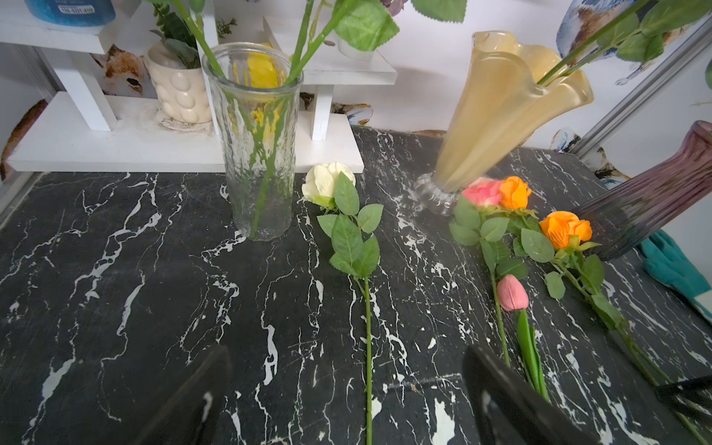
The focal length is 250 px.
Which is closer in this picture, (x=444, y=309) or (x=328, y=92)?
(x=444, y=309)

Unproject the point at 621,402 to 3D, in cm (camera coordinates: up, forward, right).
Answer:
(-21.8, 31.2, 34.3)

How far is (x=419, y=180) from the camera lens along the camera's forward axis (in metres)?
0.455

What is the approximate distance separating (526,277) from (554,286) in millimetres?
44

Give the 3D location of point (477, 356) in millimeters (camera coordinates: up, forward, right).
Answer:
(-48, 91, 47)

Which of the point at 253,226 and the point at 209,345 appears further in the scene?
the point at 253,226

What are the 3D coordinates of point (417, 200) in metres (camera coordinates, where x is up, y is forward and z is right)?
(0.028, 0.446, 0.124)

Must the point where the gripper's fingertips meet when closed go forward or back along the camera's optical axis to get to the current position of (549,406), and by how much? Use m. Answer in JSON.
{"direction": "back", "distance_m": 0.028}

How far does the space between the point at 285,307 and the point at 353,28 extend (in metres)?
0.263

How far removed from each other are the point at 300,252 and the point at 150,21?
1.342 ft

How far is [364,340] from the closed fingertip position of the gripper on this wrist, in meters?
0.209

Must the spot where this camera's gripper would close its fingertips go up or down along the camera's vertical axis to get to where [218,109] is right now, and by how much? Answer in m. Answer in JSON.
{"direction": "up", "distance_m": 0.133}

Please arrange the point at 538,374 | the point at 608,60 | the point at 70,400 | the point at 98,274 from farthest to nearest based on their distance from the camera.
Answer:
the point at 608,60
the point at 538,374
the point at 98,274
the point at 70,400

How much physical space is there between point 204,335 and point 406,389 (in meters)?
0.219

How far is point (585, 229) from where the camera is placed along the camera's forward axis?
0.418 meters

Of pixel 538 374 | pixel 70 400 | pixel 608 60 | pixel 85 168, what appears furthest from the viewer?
pixel 608 60

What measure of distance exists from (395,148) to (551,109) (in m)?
0.281

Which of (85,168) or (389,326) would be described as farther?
(85,168)

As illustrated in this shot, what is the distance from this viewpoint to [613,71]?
566mm

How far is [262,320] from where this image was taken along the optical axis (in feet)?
0.903

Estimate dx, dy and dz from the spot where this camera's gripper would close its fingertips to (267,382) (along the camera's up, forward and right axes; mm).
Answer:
(-101, 149, -80)

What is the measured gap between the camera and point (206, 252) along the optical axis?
30.5 centimetres

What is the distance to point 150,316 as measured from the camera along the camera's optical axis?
25.3 cm

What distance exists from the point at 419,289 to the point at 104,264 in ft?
1.227

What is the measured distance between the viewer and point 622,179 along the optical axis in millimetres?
654

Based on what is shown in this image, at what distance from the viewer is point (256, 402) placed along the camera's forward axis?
0.233 m

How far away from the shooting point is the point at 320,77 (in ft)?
0.986
